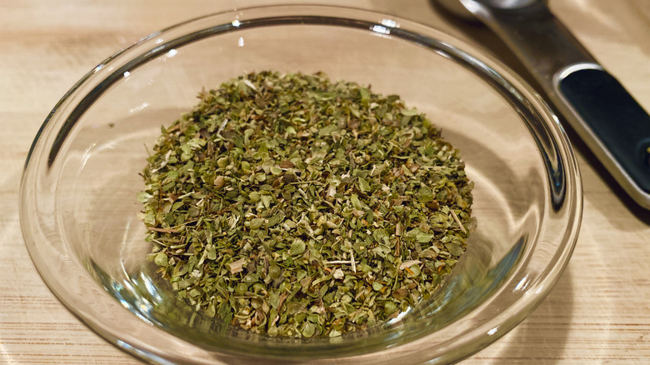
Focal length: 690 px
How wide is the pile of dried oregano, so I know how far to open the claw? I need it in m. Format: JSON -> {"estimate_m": 0.053}
